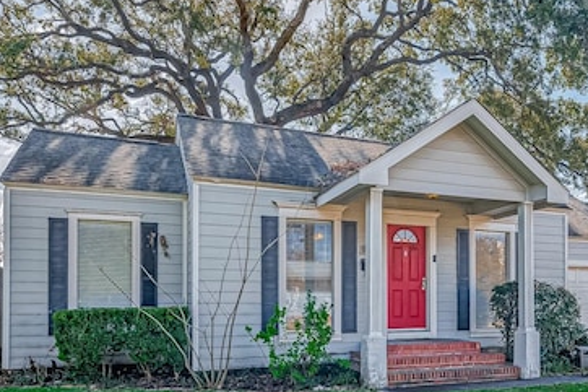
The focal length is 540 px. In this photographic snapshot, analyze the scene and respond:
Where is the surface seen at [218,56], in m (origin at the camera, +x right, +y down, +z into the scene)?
(-2.20, -4.10, 16.57)

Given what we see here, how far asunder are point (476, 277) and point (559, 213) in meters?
2.55

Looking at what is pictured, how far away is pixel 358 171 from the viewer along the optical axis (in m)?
7.91

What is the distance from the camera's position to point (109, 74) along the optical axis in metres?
17.8

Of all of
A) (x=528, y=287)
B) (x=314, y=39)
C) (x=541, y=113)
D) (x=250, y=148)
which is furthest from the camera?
(x=314, y=39)

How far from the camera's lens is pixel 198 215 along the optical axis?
881 cm

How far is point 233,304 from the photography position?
8.81 meters

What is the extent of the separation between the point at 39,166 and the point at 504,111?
12.3 m

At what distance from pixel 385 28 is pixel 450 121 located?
1067 cm

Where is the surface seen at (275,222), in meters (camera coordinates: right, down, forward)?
(-0.30, 0.46, 9.21)

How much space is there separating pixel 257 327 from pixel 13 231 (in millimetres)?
4217

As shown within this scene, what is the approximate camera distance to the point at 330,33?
61.0ft

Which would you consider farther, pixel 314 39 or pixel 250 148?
pixel 314 39

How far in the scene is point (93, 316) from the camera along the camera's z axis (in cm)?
801

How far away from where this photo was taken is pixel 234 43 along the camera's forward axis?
1509 centimetres

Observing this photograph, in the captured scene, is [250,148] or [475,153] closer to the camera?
[475,153]

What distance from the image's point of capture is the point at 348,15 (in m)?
18.3

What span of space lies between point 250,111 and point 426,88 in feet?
20.1

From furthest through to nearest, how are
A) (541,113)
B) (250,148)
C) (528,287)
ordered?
(541,113) → (250,148) → (528,287)

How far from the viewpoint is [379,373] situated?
299 inches

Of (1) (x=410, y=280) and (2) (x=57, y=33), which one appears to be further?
(2) (x=57, y=33)

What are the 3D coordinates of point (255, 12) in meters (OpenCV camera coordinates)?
(-1.04, -5.17, 15.91)

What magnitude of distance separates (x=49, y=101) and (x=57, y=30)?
2.23 meters
